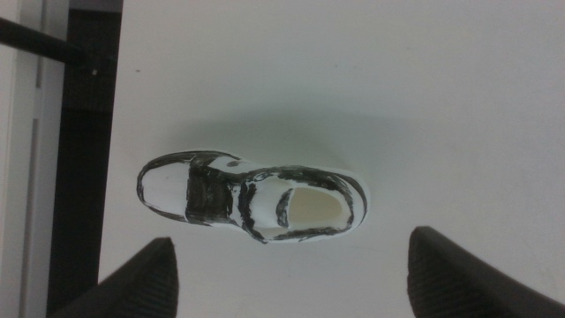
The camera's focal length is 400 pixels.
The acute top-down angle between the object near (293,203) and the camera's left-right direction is 6 deg.
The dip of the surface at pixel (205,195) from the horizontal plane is 22 deg.
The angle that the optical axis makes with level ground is 83 deg.
